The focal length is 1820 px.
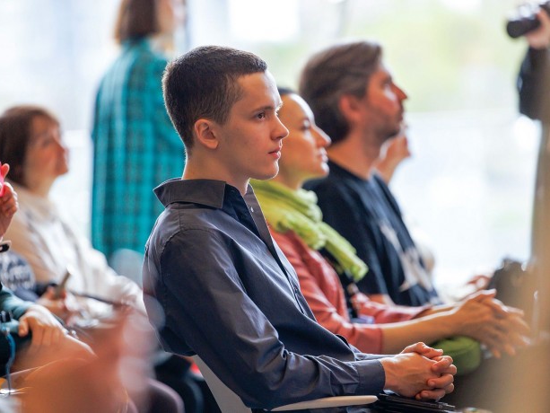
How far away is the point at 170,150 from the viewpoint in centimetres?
677

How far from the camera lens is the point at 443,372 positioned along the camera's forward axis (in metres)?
3.39

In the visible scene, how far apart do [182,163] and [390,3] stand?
316 centimetres

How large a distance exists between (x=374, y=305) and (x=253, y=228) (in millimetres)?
1411

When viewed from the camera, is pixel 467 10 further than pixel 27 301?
Yes

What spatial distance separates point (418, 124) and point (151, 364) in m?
5.74

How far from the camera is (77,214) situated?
9.13m

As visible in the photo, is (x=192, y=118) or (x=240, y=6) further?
(x=240, y=6)

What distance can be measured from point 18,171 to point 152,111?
125cm

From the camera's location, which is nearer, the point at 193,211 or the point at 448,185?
the point at 193,211

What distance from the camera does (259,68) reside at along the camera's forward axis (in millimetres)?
3387

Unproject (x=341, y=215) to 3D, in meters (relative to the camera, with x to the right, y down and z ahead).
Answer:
(0.19, 0.02, 5.13)

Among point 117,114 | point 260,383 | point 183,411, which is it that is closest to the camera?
point 260,383

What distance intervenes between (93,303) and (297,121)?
122cm

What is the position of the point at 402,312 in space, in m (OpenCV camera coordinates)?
(0.33, 0.27, 4.65)

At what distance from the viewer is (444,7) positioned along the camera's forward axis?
977 centimetres

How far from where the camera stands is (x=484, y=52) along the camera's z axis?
9985 mm

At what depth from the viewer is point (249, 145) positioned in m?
3.35

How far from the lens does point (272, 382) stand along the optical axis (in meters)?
3.03

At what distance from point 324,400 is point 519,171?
6985mm

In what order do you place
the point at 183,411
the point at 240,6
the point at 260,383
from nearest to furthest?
the point at 260,383
the point at 183,411
the point at 240,6

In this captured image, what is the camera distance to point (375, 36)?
9.71 metres

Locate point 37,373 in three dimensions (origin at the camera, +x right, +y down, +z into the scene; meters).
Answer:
(-0.44, 0.31, 3.36)
